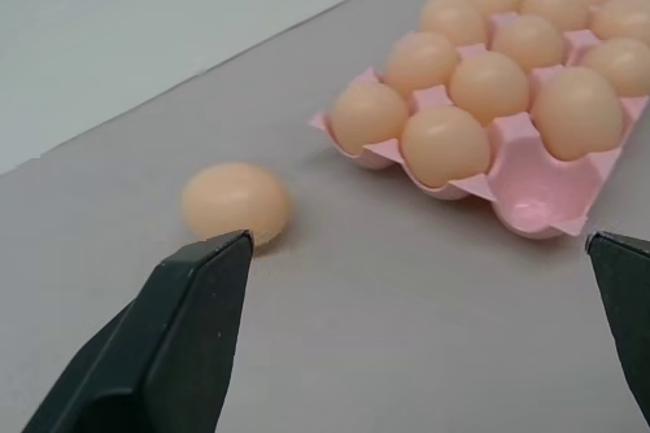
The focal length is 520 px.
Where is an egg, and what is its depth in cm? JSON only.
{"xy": [235, 200], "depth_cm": 20.5}
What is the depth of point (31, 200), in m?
0.254
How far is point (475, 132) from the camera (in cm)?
22.2
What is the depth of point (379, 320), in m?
0.200
